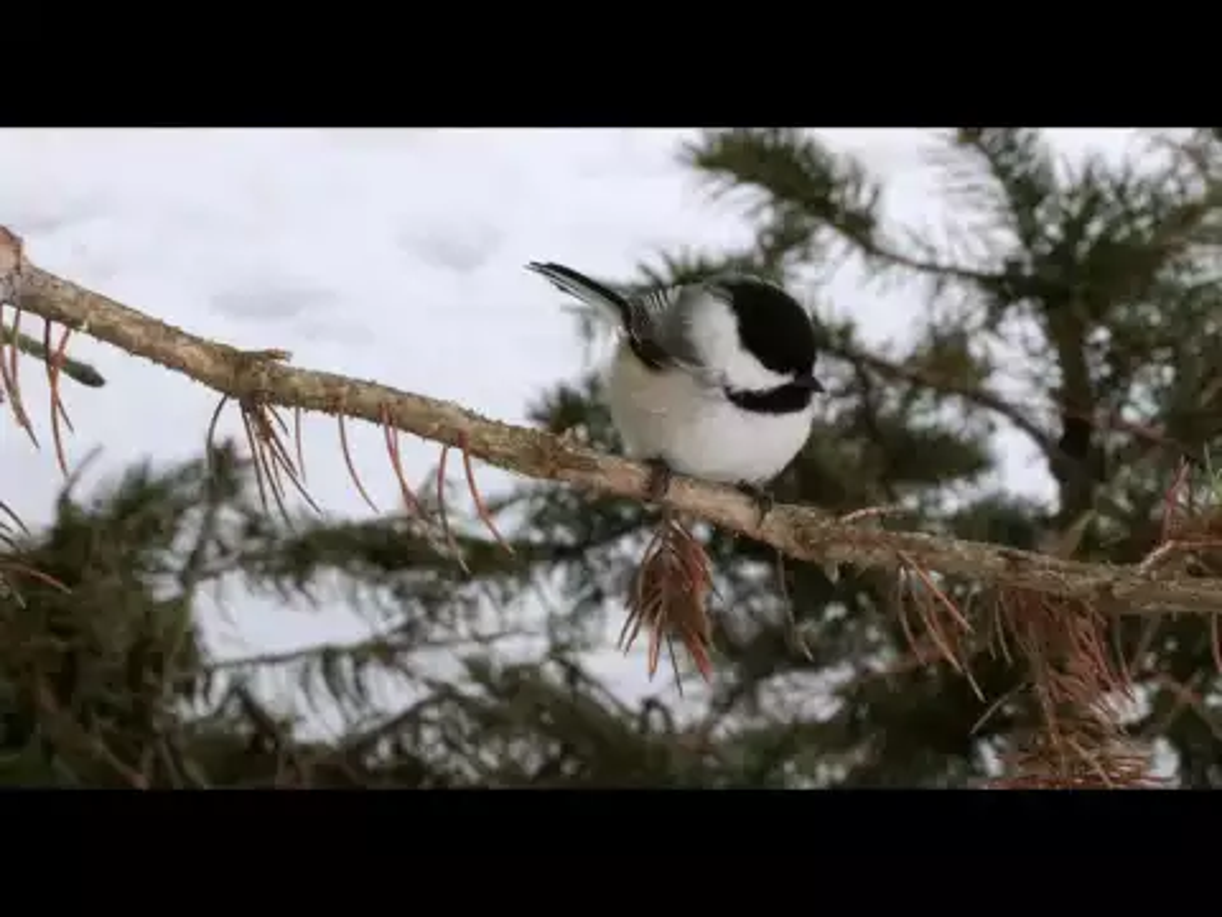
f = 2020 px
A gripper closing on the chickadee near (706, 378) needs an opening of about 67 mm.
